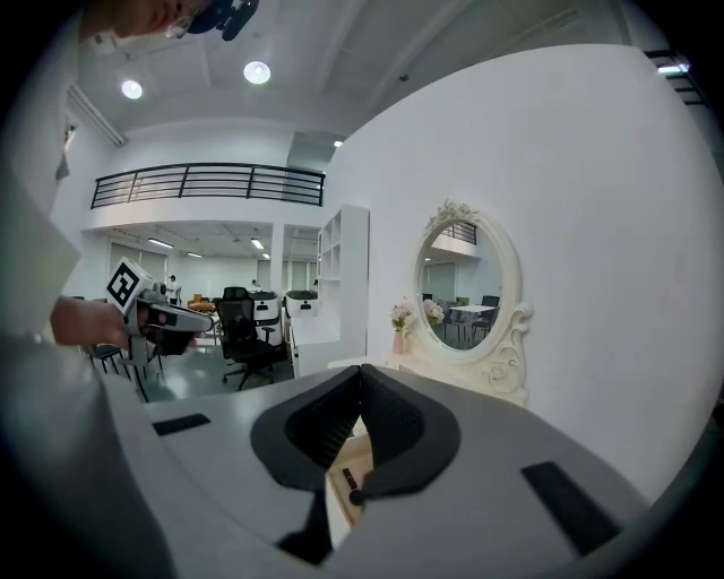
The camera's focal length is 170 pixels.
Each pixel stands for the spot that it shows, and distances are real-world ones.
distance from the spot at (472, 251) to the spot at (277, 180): 391.4 cm.
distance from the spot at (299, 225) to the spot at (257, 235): 129.8 cm.
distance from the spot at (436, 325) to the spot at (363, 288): 75.3 cm.
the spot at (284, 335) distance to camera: 249.7 cm.
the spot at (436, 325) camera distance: 82.6 cm.
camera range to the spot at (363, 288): 145.9 cm.
